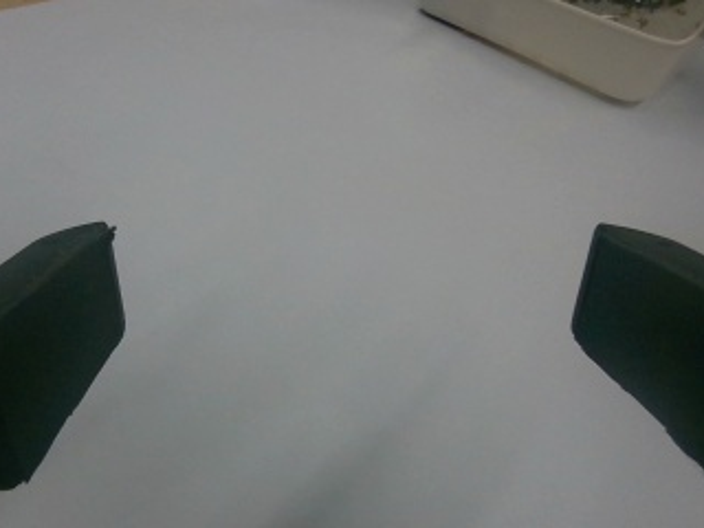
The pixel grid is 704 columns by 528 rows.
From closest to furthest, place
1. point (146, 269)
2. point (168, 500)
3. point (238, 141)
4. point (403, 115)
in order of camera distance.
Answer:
point (168, 500) → point (146, 269) → point (238, 141) → point (403, 115)

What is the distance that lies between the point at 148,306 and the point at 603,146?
308mm

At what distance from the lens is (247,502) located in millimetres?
143

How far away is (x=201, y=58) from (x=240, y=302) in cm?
21.5

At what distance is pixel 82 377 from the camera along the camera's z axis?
0.069m

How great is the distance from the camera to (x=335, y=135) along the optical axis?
0.288 m

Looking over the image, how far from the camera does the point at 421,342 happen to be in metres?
0.197

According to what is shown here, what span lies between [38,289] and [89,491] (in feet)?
0.348

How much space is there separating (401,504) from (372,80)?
11.14 inches

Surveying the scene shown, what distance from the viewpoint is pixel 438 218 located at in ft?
0.826

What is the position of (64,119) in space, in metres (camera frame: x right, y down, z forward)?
(-0.160, -0.080, 0.254)

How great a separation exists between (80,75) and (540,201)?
0.288 m

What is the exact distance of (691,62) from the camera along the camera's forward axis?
0.470 metres

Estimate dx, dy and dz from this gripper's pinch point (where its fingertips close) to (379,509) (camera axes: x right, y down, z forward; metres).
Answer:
(0.012, 0.082, 0.043)

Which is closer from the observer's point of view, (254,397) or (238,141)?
(254,397)

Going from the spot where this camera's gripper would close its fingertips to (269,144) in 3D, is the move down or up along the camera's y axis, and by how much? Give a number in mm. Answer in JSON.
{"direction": "up", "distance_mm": 64}

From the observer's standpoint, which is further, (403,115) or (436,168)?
(403,115)

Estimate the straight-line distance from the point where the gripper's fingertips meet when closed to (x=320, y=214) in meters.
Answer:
0.132

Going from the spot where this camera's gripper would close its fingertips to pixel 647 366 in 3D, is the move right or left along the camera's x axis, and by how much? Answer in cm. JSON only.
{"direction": "right", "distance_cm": 5.0}

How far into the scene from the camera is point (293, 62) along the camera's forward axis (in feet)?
1.121

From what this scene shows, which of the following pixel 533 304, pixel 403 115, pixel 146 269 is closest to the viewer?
pixel 146 269

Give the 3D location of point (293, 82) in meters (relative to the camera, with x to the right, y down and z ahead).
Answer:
(-0.040, -0.124, 0.324)

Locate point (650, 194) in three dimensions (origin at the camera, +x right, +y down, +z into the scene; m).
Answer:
(0.181, -0.042, 0.303)

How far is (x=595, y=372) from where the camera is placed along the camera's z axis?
0.667ft

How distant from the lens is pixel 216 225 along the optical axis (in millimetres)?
220

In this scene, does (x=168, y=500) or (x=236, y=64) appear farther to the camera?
(x=236, y=64)

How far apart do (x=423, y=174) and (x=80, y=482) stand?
218mm
